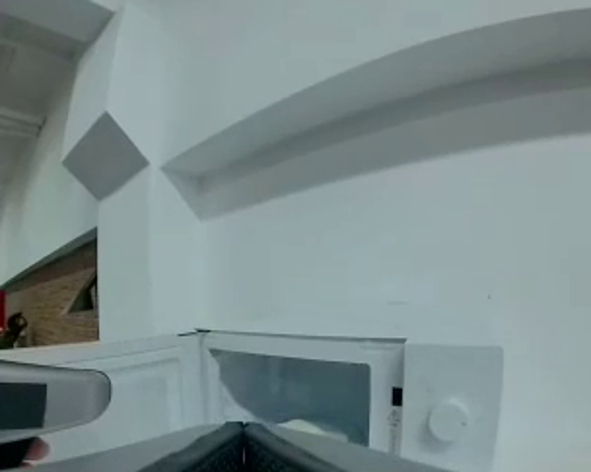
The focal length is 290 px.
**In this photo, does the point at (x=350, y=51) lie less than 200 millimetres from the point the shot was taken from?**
No

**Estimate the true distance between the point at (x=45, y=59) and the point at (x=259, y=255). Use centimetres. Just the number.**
282.0

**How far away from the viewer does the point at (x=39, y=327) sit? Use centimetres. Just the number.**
195.6

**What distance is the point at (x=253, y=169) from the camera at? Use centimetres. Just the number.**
83.8

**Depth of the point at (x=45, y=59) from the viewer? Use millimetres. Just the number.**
1855

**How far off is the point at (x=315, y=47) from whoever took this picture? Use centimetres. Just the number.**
58.1

